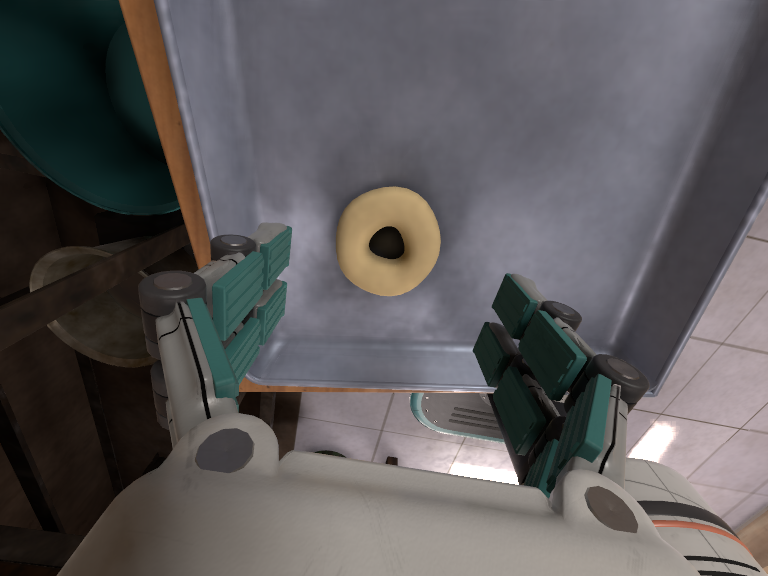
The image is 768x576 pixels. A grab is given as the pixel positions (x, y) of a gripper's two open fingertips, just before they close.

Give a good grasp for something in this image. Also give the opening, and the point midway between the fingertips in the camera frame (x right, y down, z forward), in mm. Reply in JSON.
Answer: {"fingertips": [[323, 237], [451, 241]], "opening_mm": 89, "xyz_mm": [2, -34, 220]}

